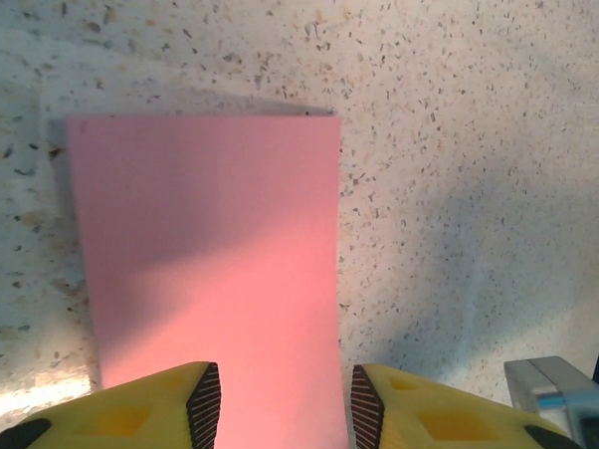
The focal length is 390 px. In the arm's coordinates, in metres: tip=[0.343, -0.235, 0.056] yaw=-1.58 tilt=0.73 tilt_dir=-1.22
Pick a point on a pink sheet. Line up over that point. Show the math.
Pink sheet: pixel (208, 214)
Where the gripper would land: (198, 317)
Gap right in the image ≈ 0.006 m
Gap up in the image ≈ 0.034 m
Image right, in the arm's axes = (cos(yaw), sin(yaw)) = (cos(-1.58), sin(-1.58)) = (-0.009, -1.000)
Image up, in the arm's axes = (-sin(yaw), cos(yaw)) = (1.000, -0.009)
Move = gap right * image right + gap up * image up = 0.006 * (-0.009, -1.000) + 0.034 * (1.000, -0.009) = (0.034, -0.006) m
Target = tip + move = (0.343, -0.235) + (0.034, -0.006) = (0.377, -0.241) m
Length of the move = sqrt(0.034^2 + (-0.006)^2) = 0.035 m
Lined up to begin with (within 0.02 m)? 0.035 >= 0.02, so no
